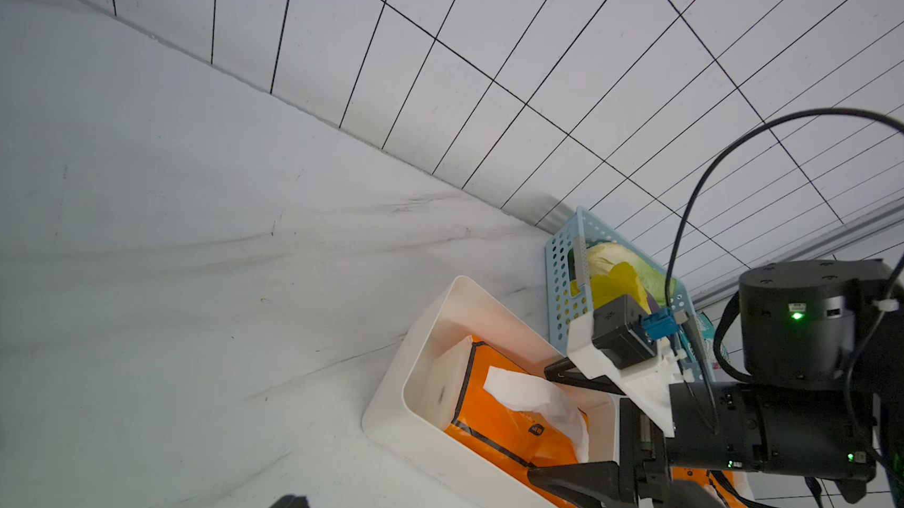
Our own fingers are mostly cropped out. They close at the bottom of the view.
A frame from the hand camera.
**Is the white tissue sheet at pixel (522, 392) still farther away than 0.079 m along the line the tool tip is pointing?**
Yes

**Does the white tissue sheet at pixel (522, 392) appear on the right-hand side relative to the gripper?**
Yes

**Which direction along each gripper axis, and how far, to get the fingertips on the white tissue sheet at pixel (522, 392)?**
0.044 m to the right, 0.102 m down, 0.167 m forward

